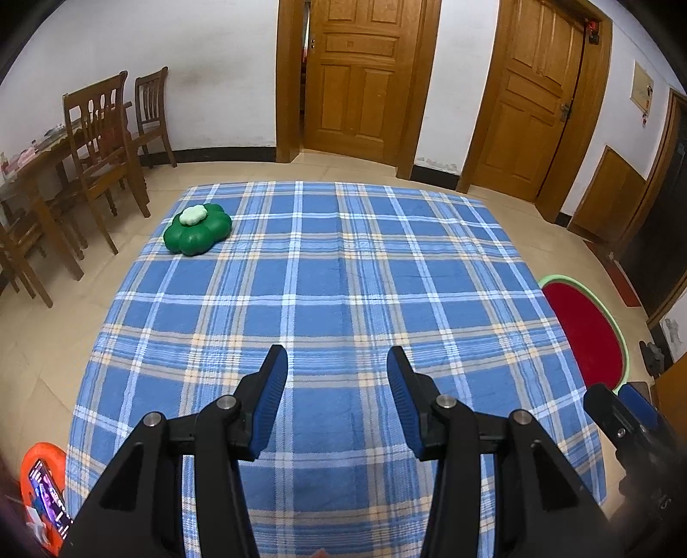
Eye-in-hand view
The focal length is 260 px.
Prompt: Work out how far the surface at (373, 369) is from the camera's viewpoint.
[A] 16.3 inches [B] 8.5 inches
Response: B

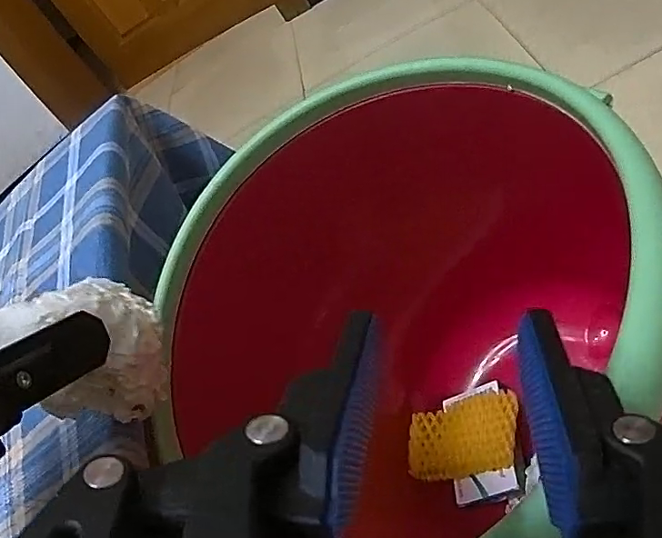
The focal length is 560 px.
Prompt: Work out how far the surface at (570, 453) is from the camera's viewpoint.
[A] 3.0 inches [B] 1.4 inches
Response: A

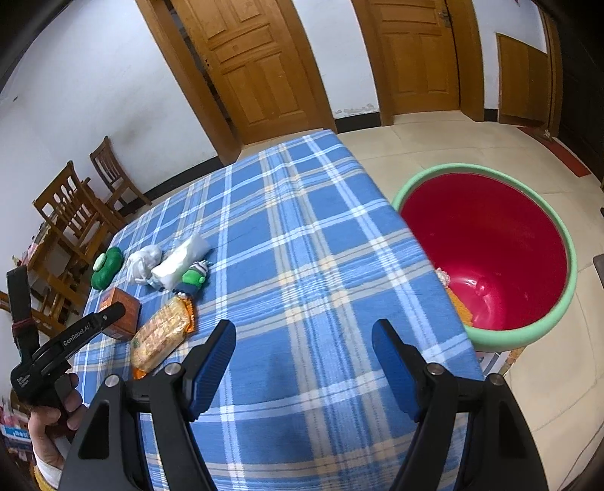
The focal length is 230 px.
Prompt: Work out how far the surface at (459, 321) is from the camera's viewpoint.
[A] 2.9 inches [B] 5.1 inches [C] 1.6 inches [D] 0.9 inches
Response: B

